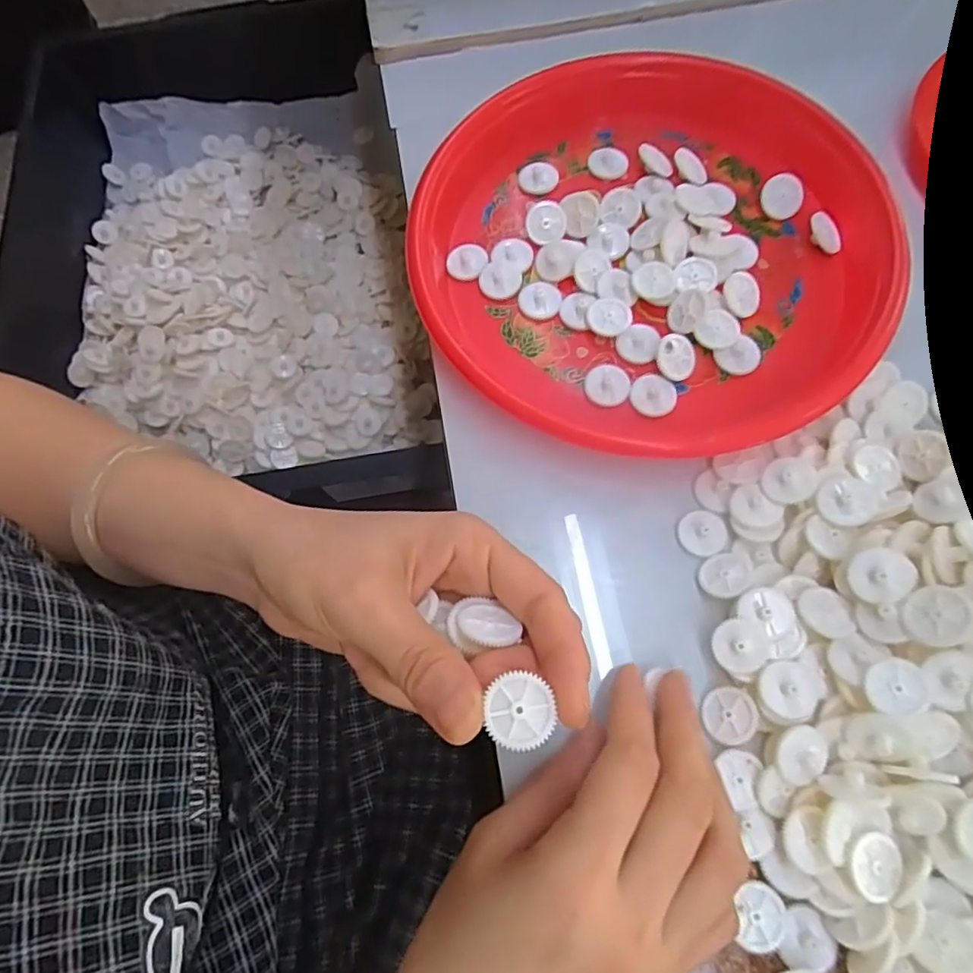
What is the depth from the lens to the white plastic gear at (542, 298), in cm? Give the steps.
Opposite edges: (517, 300), (562, 300)
Physical size across the view ~ 2.3 cm
Apparent size = 562 - 517 = 45 px
Focal length ~ 600 px
Distance = focal length * physical size / apparent size = 600 * 2.3 / 45 = 30.7 cm
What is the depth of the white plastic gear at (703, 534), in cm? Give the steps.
Opposite edges: (676, 534), (728, 534)
Physical size across the view ~ 2.3 cm
Apparent size = 728 - 676 = 52 px
Distance = focal length * physical size / apparent size = 600 * 2.3 / 52 = 26.5 cm
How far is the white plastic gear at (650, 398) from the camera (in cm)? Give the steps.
Opposite edges: (629, 395), (677, 395)
Physical size across the view ~ 2.3 cm
Apparent size = 677 - 629 = 48 px
Distance = focal length * physical size / apparent size = 600 * 2.3 / 48 = 28.8 cm
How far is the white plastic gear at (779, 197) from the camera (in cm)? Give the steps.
Opposite edges: (781, 172), (781, 221)
Physical size across the view ~ 2.6 cm
Apparent size = 221 - 172 = 49 px
Distance = focal length * physical size / apparent size = 600 * 2.6 / 49 = 31.8 cm
